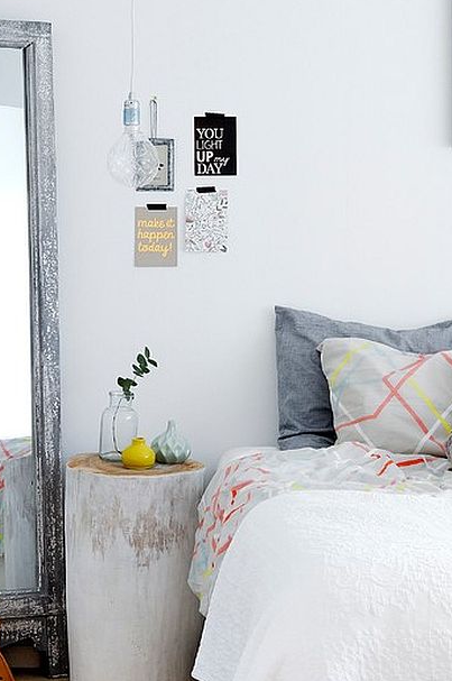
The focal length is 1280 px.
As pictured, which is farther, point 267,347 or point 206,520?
point 267,347

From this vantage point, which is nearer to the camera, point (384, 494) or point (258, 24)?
point (384, 494)

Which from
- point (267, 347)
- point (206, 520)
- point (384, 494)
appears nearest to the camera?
point (384, 494)

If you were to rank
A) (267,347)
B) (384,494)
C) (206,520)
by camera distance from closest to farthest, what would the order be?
(384,494), (206,520), (267,347)

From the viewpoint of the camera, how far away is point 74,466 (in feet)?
11.2

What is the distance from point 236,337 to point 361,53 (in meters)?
0.92

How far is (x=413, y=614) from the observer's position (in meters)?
1.99

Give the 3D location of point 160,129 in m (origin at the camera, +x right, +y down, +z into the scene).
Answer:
(-0.19, -0.62, 3.74)

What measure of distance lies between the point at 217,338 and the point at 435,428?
28.3 inches

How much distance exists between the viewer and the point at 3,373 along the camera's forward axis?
3.59 m

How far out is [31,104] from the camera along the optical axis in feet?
11.8

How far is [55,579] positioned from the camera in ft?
11.8

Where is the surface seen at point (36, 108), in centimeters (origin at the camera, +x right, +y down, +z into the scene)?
(-54, -66, 359)

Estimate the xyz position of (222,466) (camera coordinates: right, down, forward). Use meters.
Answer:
(-0.01, 0.34, 3.45)

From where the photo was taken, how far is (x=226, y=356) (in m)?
3.78

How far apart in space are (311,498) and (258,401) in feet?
4.00

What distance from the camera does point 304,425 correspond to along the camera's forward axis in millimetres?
3635

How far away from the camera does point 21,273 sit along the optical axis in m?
3.61

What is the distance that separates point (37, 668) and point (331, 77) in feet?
6.29

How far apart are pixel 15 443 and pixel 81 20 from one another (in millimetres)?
1240

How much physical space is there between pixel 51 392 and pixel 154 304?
405 mm

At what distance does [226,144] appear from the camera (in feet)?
12.3
